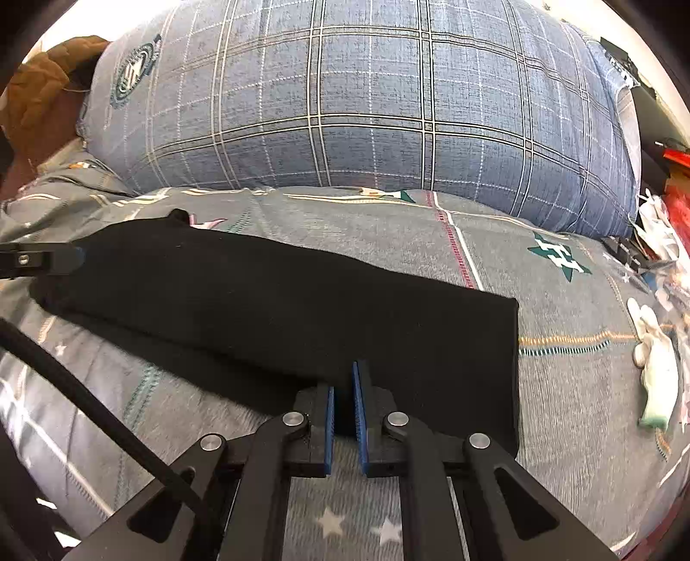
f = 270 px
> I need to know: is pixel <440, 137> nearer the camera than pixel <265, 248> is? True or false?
False
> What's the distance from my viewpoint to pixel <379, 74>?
About 265 mm
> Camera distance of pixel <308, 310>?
About 152 mm
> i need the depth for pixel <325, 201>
About 305 mm
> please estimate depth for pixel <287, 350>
About 134 mm
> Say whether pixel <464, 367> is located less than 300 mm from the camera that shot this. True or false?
True
